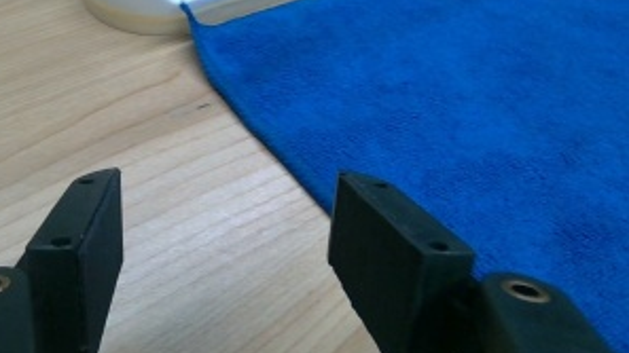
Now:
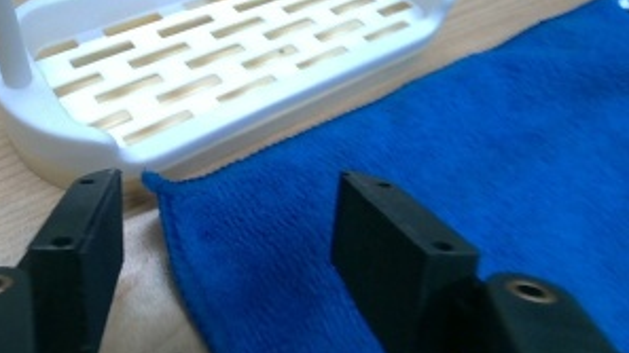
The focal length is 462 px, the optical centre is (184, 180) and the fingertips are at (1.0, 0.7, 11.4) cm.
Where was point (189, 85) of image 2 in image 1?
out of view
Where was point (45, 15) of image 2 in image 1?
out of view
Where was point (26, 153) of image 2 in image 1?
[99, 3]
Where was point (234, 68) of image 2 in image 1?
out of view
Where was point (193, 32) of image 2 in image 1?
out of view
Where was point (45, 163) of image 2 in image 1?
[113, 7]
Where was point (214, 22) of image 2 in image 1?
out of view
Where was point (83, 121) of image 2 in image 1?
out of view
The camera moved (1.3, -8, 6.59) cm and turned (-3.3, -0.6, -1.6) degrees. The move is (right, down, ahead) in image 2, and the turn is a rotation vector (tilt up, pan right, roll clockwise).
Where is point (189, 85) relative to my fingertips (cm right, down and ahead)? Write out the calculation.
Match in image 1: out of view, so can't triangulate
Depth by eye ≈ 14.3 cm
Right of the camera = (x − centre x) × depth / focal length = (189 − 184) × 14.3 / 462 = 0.2 cm
Down from the camera = (y − centre y) × depth / focal length = (85 − 180) × 14.3 / 462 = -2.9 cm
From the fingertips = (right, down, depth) − fingertips = (0.2, -2.9, 14.3) − (1.0, 0.7, 11.4) = (-0.8, -3.6, 2.9) cm
Would closing now pinch that exact spot? no
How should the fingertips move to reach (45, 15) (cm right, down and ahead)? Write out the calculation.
Match in image 1: out of view, so can't triangulate
Depth by eye ≈ 14.1 cm
Right of the camera = (x − centre x) × depth / focal length = (45 − 184) × 14.1 / 462 = -4.2 cm
Down from the camera = (y − centre y) × depth / focal length = (15 − 180) × 14.1 / 462 = -5.0 cm
From the fingertips = (right, down, depth) − fingertips = (-4.2, -5.0, 14.1) − (1.0, 0.7, 11.4) = (-5.2, -5.7, 2.7) cm
Would closing now pinch that exact spot? no
